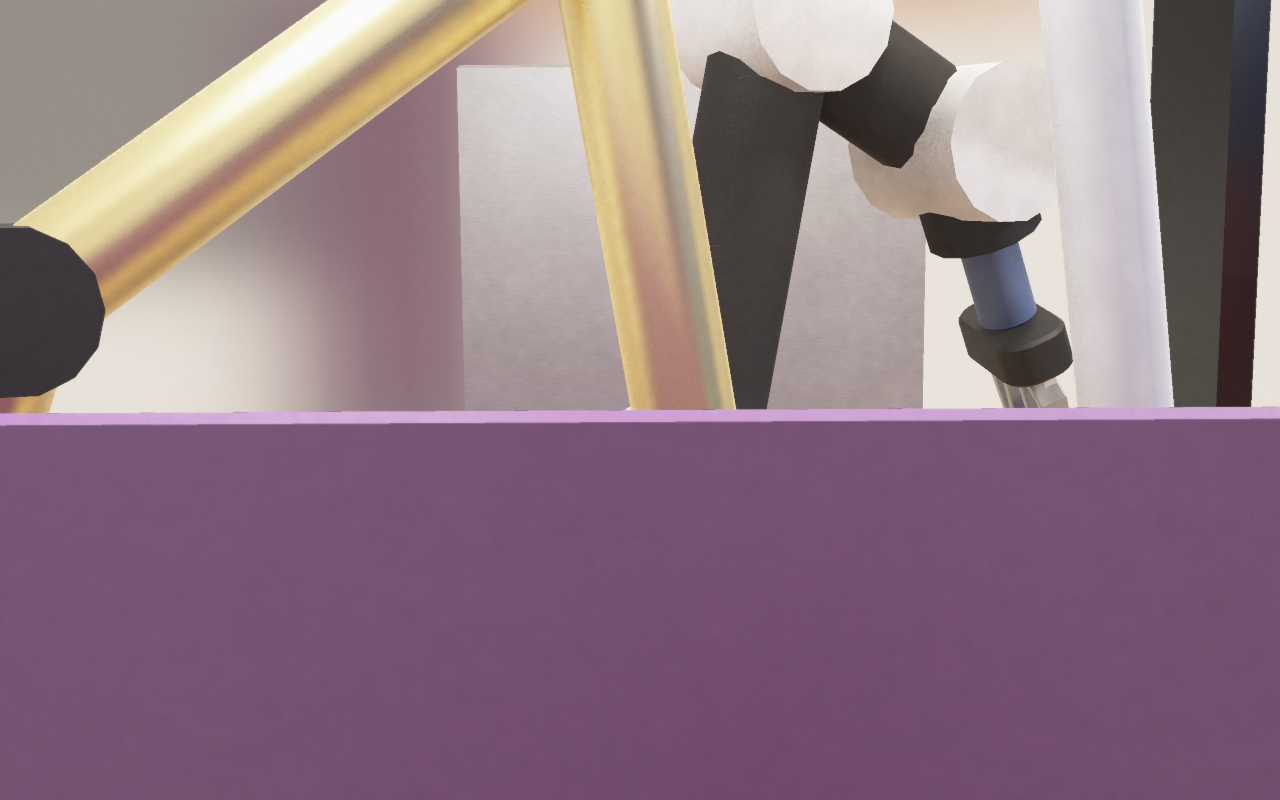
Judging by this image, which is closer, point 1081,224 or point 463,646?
point 463,646

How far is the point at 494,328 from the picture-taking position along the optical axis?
208.2 cm

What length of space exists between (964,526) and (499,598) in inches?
4.70

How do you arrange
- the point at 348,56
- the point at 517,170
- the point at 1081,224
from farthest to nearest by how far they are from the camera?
the point at 517,170
the point at 1081,224
the point at 348,56

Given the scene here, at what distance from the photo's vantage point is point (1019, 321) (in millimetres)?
1145

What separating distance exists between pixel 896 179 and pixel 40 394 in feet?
2.112

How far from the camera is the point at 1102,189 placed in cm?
87.5

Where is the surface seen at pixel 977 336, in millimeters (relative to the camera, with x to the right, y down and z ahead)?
(253, -48, 1165)

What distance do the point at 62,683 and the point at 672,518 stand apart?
16.4cm

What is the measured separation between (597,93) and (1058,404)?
537mm

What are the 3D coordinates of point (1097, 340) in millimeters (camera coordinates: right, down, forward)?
(265, -35, 903)

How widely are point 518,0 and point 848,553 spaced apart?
41.9 cm

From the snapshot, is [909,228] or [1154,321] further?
[909,228]

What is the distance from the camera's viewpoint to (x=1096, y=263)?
0.888m

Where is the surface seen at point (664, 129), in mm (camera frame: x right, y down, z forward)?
(12, -132, 759)

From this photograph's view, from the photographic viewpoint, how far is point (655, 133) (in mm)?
757

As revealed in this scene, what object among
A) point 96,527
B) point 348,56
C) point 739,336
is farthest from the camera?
point 739,336

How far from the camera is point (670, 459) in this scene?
0.392 m

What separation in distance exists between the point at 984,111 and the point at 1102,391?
0.761ft

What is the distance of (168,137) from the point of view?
2.188 ft

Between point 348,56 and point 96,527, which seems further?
point 348,56

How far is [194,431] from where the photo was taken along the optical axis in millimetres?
393

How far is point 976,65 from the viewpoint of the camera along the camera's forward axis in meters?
1.062
